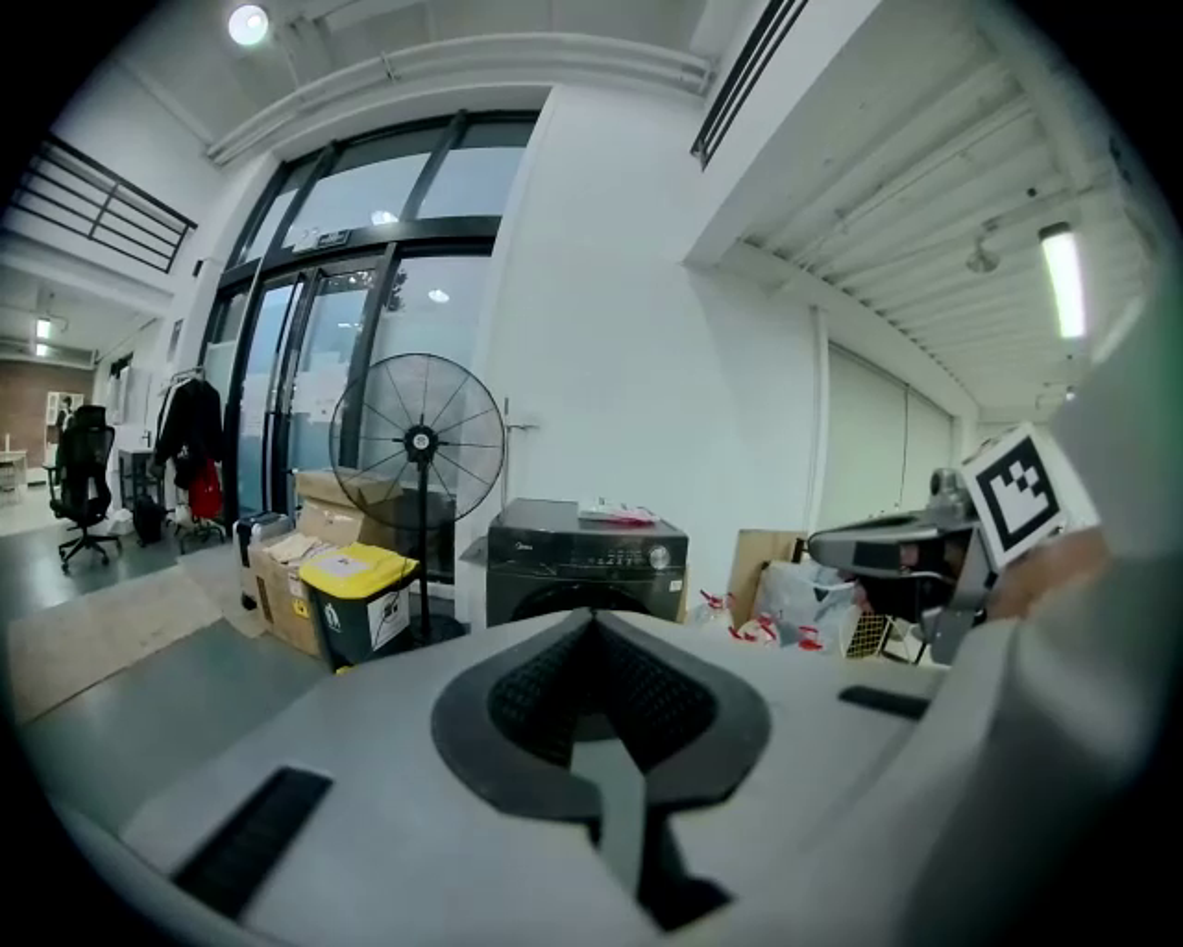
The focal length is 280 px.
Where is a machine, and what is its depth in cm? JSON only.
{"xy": [585, 552], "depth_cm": 76.7}
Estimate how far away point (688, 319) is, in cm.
155.1
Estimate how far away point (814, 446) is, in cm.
172.0
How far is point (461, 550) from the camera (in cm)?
144.9
